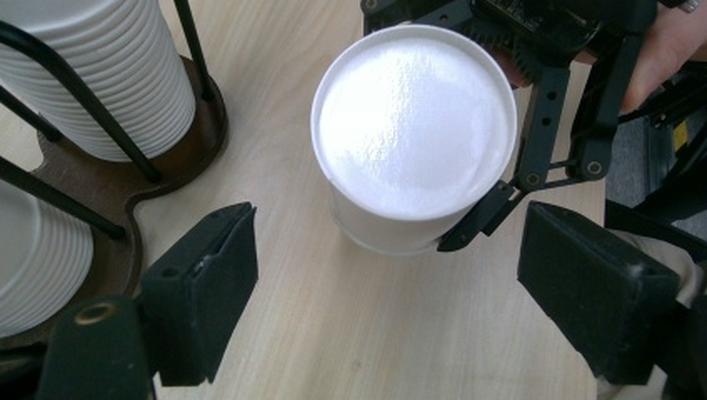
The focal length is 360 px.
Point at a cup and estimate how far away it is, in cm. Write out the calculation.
Position in the image: (414, 105)
Edge pixels: (333, 62), (476, 201)
Apparent span = √((476 - 333)² + (201 - 62)²) = 199 px
Real span ≈ 5.4 cm
Depth = focal length · real span / apparent span = 360 · 5.4 / 199 = 9.8 cm
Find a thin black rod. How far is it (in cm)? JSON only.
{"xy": [67, 79], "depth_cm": 12.6}
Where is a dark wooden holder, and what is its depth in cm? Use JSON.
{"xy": [107, 185], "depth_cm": 20.8}
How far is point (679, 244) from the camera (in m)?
0.46
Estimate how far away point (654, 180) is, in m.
1.10
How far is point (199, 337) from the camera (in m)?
0.07
